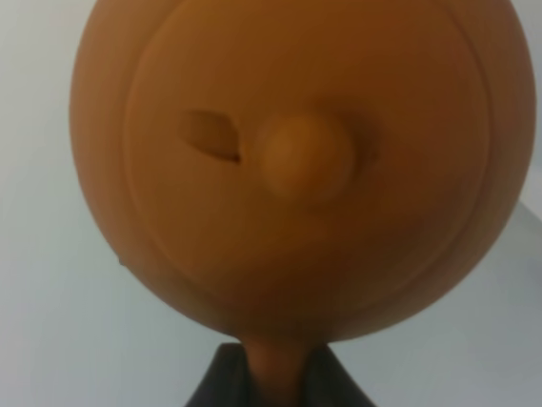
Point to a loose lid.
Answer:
[304,158]

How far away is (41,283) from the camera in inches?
10.03

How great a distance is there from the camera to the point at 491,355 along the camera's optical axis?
0.907ft

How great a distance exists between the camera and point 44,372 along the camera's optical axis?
0.265 meters

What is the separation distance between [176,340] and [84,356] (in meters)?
0.043

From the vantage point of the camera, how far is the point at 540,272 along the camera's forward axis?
0.888 feet

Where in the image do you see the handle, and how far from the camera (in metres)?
(275, 365), 0.097 metres

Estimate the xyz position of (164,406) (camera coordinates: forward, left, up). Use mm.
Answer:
(267, 49, -93)

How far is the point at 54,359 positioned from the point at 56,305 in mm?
27

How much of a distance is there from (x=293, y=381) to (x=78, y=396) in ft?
0.665

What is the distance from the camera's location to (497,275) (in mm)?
276

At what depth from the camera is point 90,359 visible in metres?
0.262

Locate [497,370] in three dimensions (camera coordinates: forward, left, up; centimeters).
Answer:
(27.7, -10.7, -7.9)

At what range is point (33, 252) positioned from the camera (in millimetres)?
252

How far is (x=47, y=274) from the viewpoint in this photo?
25.3cm
